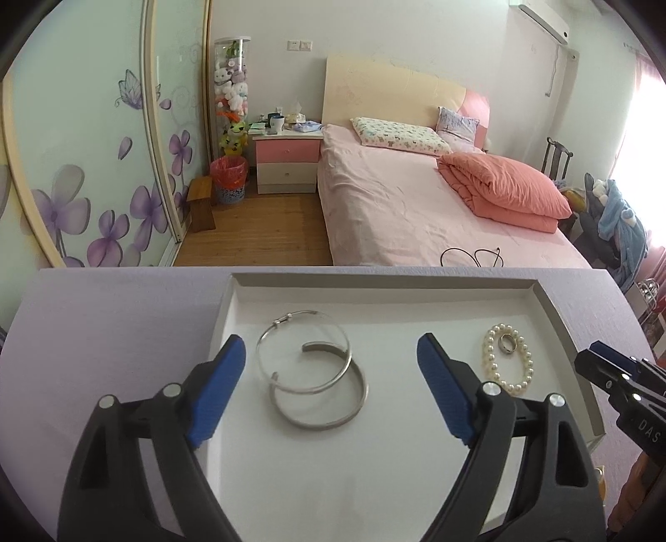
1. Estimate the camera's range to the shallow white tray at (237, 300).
19.6 cm
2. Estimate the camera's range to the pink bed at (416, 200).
103.1 cm
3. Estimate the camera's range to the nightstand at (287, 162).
162.1 cm
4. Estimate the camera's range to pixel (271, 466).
12.3 cm
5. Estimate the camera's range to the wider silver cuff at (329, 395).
16.3 cm
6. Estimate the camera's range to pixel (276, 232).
147.6 cm
